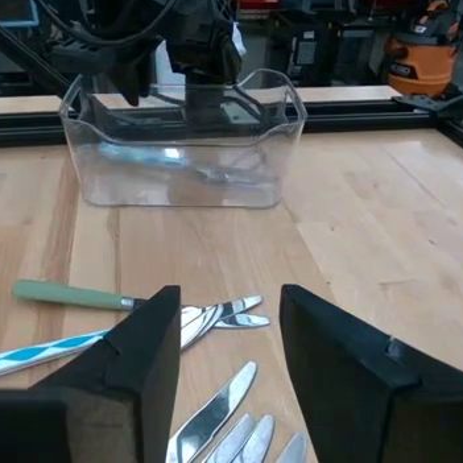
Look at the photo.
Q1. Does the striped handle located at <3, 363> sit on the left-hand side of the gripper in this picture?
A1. Yes

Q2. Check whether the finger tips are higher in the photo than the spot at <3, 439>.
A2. Yes

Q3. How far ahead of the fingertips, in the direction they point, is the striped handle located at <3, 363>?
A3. Approximately 15.7cm

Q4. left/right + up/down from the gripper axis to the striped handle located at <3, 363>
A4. 14.4cm to the left; 14.3cm down

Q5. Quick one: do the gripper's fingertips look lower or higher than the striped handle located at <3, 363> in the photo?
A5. Higher

